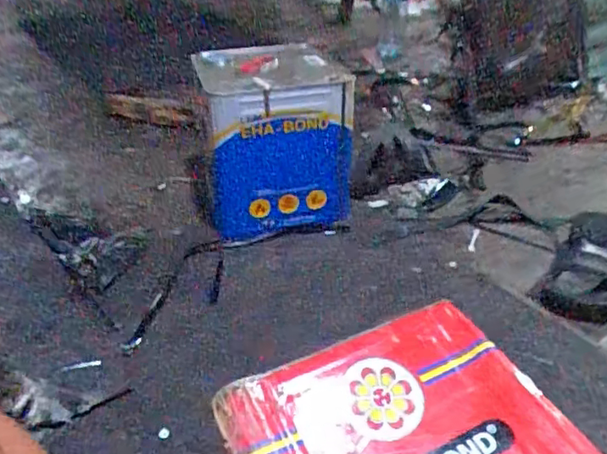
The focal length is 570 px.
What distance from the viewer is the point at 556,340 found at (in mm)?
796

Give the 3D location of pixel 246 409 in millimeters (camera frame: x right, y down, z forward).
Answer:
(-44, 140, 439)

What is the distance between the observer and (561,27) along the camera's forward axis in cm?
148.4

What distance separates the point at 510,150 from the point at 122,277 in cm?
88.9

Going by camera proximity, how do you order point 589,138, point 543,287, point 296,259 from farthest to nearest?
1. point 589,138
2. point 296,259
3. point 543,287

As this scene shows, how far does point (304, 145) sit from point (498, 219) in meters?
0.39

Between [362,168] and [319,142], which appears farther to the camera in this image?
[362,168]

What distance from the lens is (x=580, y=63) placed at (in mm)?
1464

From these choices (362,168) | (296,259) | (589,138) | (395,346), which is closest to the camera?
(395,346)

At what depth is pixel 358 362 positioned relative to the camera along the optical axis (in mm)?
470

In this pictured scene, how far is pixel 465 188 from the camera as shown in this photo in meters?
1.10

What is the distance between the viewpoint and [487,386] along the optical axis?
1.498 ft

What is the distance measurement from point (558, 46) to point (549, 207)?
638 millimetres

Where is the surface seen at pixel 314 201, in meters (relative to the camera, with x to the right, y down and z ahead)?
(0.019, -0.044, 0.966)

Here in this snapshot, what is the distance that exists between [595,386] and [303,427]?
485 mm

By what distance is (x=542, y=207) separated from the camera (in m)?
1.11

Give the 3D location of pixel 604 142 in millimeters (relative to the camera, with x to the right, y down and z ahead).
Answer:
(652, -183, 1240)

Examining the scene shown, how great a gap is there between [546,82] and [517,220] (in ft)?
2.32

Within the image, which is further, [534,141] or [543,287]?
[534,141]

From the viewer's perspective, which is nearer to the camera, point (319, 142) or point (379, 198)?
point (319, 142)

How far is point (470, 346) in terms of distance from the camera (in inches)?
19.02

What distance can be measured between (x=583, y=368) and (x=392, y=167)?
0.53 metres

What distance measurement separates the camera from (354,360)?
471mm
